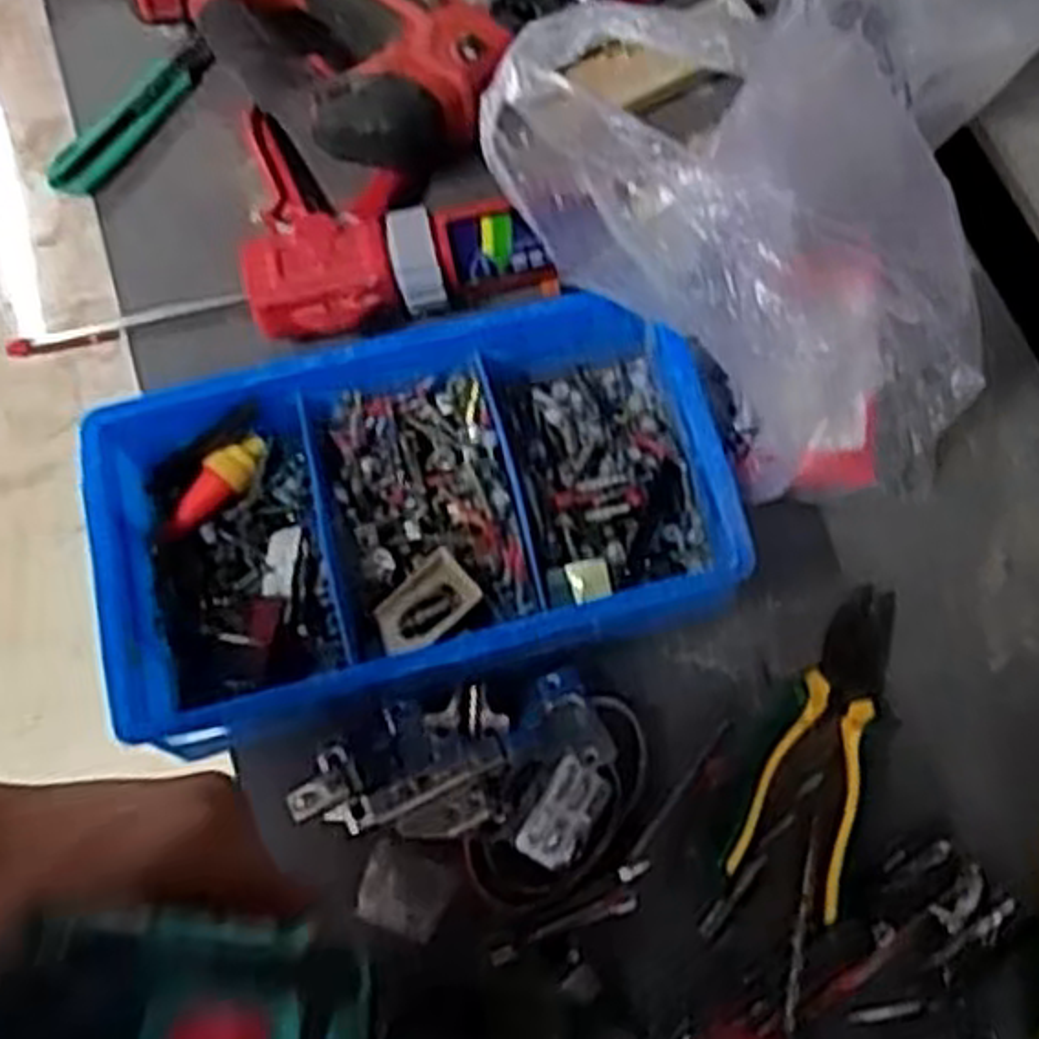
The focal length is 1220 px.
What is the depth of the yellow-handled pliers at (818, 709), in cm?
71.1
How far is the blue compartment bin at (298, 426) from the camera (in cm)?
71.7
